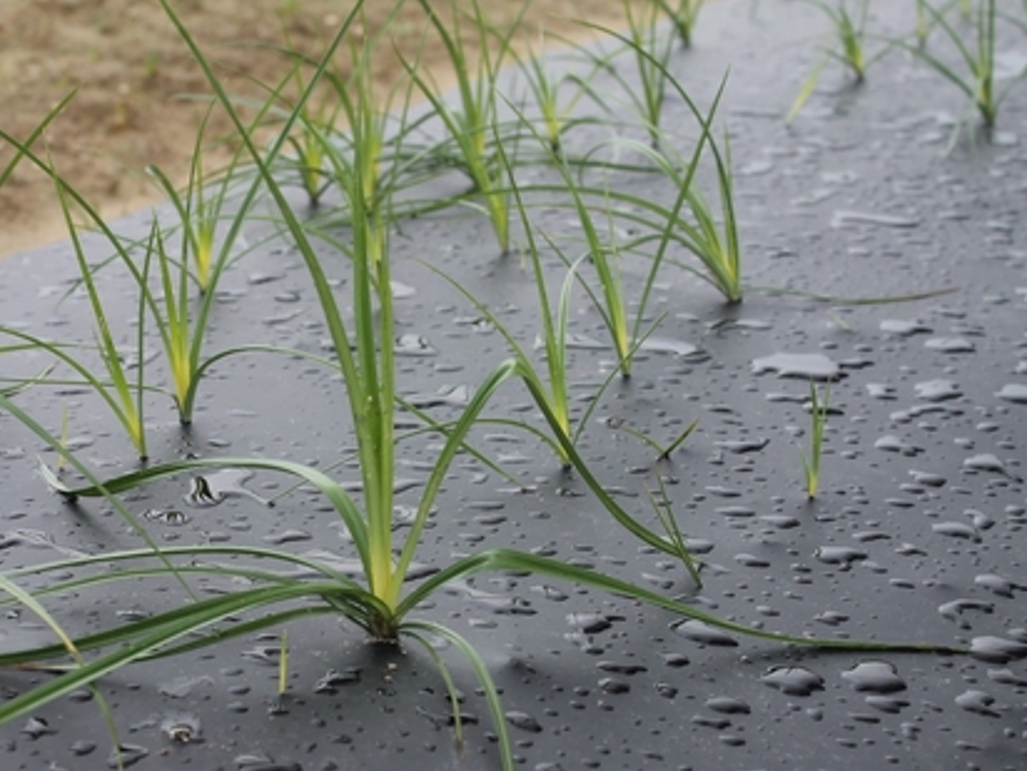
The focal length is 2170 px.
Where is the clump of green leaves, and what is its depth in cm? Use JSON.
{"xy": [816, 440], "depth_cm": 56.6}
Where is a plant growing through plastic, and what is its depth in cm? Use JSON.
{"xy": [267, 572], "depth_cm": 51.4}
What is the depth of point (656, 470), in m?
0.584
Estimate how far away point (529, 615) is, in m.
0.523
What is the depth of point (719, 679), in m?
0.501
